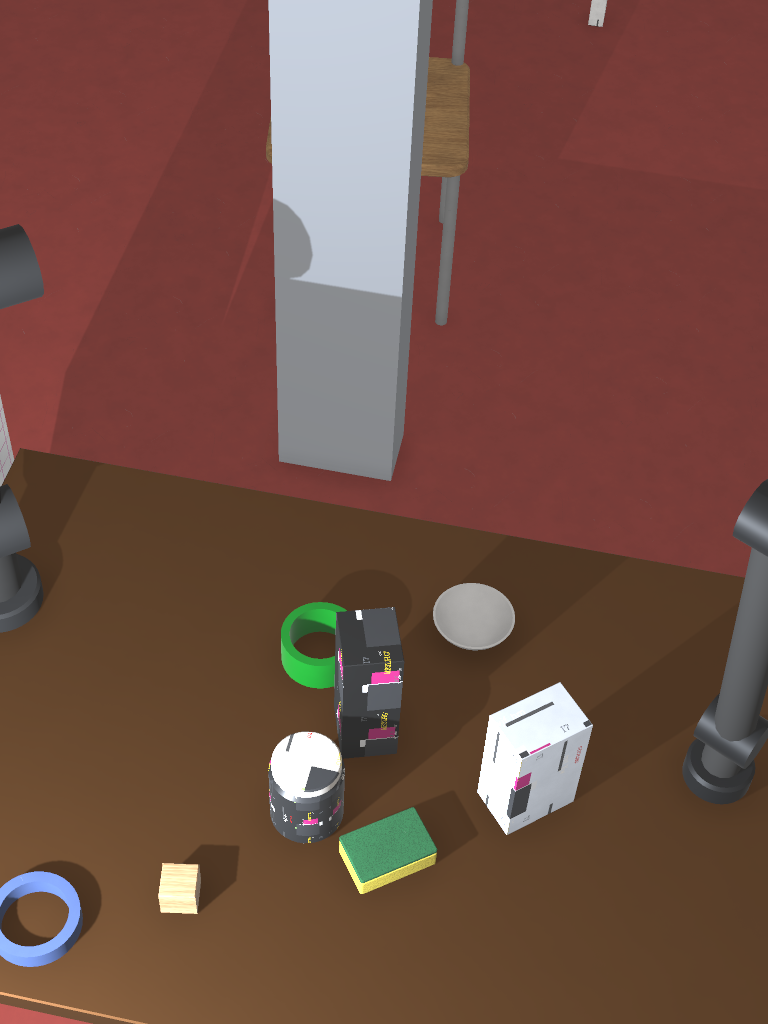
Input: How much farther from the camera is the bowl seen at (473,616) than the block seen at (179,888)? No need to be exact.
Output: ~0.3 m
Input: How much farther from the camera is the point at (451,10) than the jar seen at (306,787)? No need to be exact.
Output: ~2.9 m
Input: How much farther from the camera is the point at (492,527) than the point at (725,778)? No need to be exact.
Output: ~1.4 m
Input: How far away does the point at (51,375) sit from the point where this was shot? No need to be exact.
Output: ~3.5 m
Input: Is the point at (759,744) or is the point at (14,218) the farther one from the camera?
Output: The point at (14,218)
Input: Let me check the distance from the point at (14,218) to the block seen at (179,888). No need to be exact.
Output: ~2.6 m
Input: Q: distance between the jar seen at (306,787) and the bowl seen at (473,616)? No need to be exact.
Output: ~0.4 m
